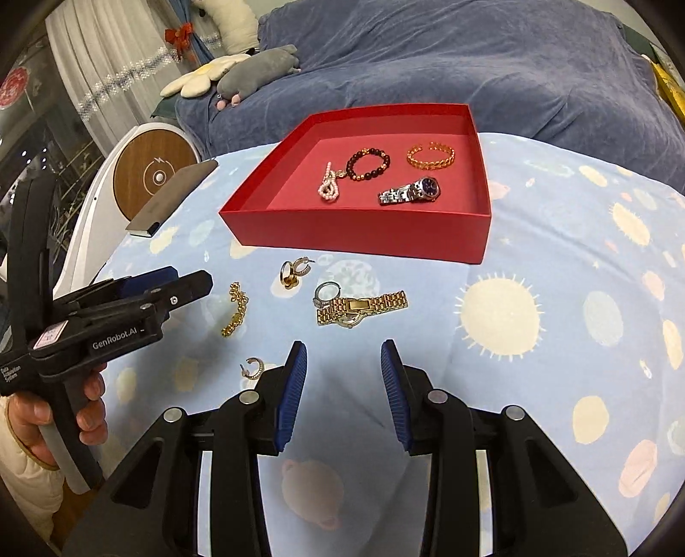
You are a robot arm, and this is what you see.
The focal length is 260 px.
- Give the 3D distance separating the surface at (143, 337) and the surface at (396, 473). Report lengths in inches. A rough figure will do. Format: JSON
- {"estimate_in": 6}
- what depth is the surface at (382, 465) at
Report lengths in inches. A rough figure will do. Format: JSON
- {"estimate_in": 5}
- What distance separates the surface at (182, 347) from the camera in inches? A rough figure will do. Format: JSON
- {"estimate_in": 8}
- Let me know the depth of the surface at (396, 473). Report lengths in inches. A rough figure will do. Format: JSON
- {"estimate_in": 5}
- Please tell me the depth of the surface at (371, 350) as seen from the camera. Report lengths in inches. A rough figure will do. Format: JSON
- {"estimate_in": 7}
- For this image, is the surface at (143, 337) less than 8 inches away from the camera? Format: JSON
- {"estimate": true}
- Not the pixel distance, the real one: how far is the surface at (371, 350) from the surface at (370, 459) in inches? A rough figure will do. Format: JSON
- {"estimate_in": 3}
- Estimate depth: the surface at (397, 442). Report lengths in inches. A rough figure will do. Format: JSON
- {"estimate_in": 5}
